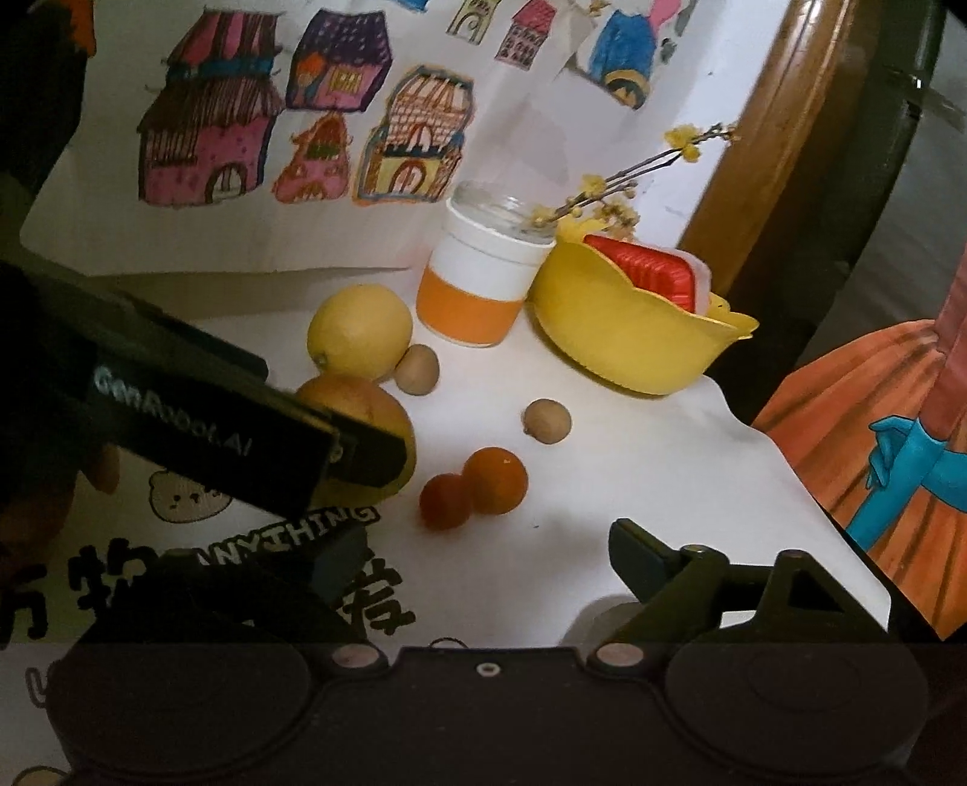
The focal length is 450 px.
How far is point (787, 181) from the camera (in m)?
0.356
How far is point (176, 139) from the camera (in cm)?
15.8
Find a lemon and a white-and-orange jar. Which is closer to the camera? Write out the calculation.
Lemon: pixel (361, 331), depth ≈ 22.2 cm
White-and-orange jar: pixel (478, 277), depth ≈ 29.7 cm
Depths: 22.2 < 29.7
Closer: lemon
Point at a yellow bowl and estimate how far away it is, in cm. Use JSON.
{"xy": [626, 334], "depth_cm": 31.8}
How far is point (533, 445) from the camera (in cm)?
27.4
